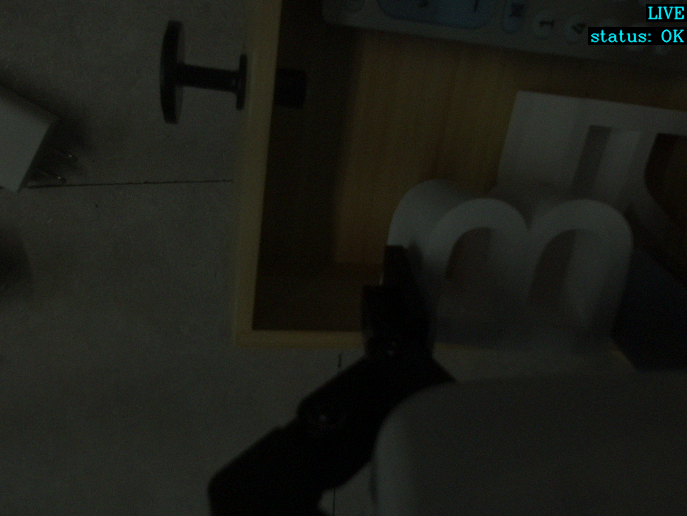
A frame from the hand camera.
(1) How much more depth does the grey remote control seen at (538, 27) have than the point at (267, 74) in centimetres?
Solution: 5.1cm.
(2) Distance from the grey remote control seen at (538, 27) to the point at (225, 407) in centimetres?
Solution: ~28.0cm
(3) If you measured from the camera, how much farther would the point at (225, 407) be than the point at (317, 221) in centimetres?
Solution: Looks like 12.4cm.
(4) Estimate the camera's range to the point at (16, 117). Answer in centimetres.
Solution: Around 22.1cm.
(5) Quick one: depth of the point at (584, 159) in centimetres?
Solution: 20.2cm from the camera.
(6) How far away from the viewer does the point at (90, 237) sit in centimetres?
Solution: It's roughly 27.2cm from the lens.
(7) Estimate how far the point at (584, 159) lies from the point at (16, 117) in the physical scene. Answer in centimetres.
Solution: They're about 24.1cm apart.
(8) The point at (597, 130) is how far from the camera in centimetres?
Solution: It's roughly 19.8cm from the lens.
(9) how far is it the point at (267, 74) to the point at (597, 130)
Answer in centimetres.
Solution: 13.1cm or so.
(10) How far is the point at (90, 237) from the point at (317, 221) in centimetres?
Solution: I'd say 14.0cm.
